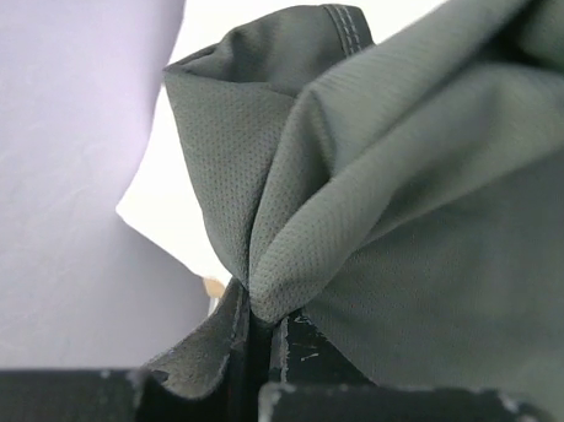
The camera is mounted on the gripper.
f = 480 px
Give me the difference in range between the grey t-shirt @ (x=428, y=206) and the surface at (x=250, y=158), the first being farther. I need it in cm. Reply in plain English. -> About 2.2 cm.
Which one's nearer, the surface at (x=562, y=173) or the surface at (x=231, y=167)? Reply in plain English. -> The surface at (x=231, y=167), by the look of it.
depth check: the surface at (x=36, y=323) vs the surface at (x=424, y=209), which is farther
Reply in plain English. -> The surface at (x=36, y=323) is deeper.
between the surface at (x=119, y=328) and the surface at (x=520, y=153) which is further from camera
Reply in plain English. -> The surface at (x=119, y=328) is farther.
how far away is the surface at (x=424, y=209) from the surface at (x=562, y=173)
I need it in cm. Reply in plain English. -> Roughly 10.0 cm.
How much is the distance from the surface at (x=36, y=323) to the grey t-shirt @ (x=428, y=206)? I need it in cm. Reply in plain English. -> About 31.2 cm.
